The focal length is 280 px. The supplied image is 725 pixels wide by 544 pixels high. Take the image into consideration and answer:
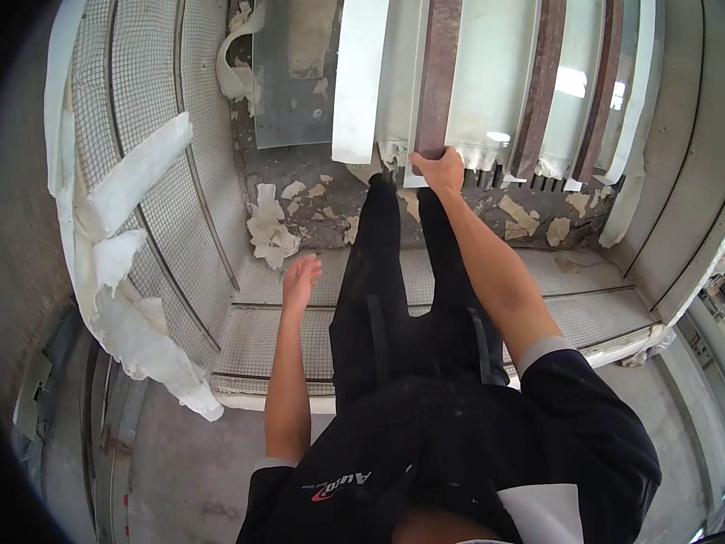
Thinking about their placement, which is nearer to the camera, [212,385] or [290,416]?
[290,416]

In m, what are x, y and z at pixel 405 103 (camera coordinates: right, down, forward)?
(0.083, -0.365, 0.521)

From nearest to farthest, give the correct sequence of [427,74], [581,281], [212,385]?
[427,74], [212,385], [581,281]

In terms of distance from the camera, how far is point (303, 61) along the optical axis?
75.2cm

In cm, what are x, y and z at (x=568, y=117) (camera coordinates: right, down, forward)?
(58.8, -45.8, 55.3)

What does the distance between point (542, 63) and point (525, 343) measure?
0.629m

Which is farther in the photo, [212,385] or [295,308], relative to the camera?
[212,385]

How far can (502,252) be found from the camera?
14.95 inches

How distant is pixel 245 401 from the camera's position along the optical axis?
2.569ft

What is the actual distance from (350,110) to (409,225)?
749 millimetres

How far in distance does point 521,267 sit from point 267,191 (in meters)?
1.004

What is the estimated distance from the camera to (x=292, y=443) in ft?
1.175

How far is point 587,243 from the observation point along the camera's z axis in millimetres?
1217

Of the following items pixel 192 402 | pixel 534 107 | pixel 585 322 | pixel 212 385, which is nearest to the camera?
pixel 534 107

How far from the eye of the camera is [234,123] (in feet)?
2.908

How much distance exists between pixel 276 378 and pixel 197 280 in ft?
1.583

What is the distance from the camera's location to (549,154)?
0.625 meters

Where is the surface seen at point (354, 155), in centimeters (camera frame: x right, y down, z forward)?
(-2.3, -25.6, 57.8)

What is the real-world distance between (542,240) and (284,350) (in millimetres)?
1371

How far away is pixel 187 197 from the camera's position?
0.681 m

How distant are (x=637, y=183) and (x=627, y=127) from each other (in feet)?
2.241

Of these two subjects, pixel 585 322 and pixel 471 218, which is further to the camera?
pixel 585 322

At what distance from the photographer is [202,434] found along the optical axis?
1441mm
